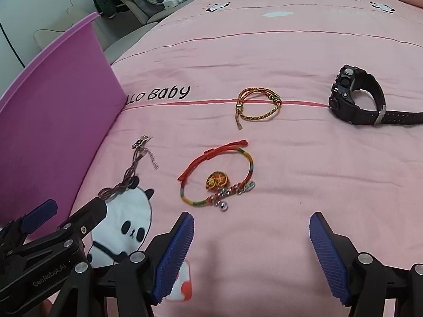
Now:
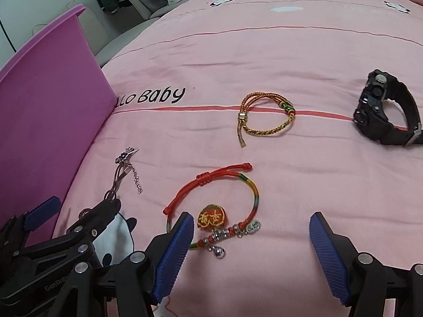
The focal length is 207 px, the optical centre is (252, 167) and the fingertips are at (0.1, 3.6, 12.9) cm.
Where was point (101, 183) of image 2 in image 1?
[118, 166]
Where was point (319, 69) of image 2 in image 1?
[302, 67]
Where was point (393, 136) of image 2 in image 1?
[360, 116]
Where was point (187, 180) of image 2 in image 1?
[197, 155]
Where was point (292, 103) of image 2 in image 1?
[278, 95]
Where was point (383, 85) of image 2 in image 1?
[350, 76]
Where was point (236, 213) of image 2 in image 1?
[236, 176]
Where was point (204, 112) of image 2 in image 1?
[207, 105]
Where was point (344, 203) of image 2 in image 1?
[321, 166]
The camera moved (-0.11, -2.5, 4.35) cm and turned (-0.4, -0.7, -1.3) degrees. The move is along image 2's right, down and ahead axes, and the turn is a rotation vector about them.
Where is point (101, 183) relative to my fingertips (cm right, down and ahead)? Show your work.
Same point in image 1: (118, 166)
Lens distortion: too large to triangulate
Estimated depth: about 18.2 cm
Right of the camera: about -16.5 cm
Down from the camera: about 1.7 cm
From the fingertips = (right, down, depth) - fingertips = (-16.5, 1.7, 18.2) - (0.1, 3.6, 12.9) = (-16.6, -1.9, 5.3) cm
Would the fingertips close on that exact spot? no
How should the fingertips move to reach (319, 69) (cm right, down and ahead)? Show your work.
Same point in image 1: (302, 67)
Lens distortion: large, but it has little effect on this depth
Corrected for the turn = (302, 67) rotated by (0.4, 0.7, 1.3) degrees = (307, 66)
Parallax in x = 307 - 319 = -12 px
Pixels from centre = 307 - 252 = 55 px
Depth = (focal length * move right - pixels from centre * move ahead) / parallax = (207 * (-0.11) - 55 * 4.35) / (-12) = (-22.77 - 239.25) / (-12) = -262.02 / (-12) = 21.8 cm
Right of the camera: about 8.0 cm
Down from the camera: about -11.8 cm
From the fingertips = (right, down, depth) - fingertips = (8.0, -11.8, 21.8) - (0.1, 3.6, 12.9) = (7.9, -15.4, 8.9) cm
Would the fingertips close on that exact spot? no
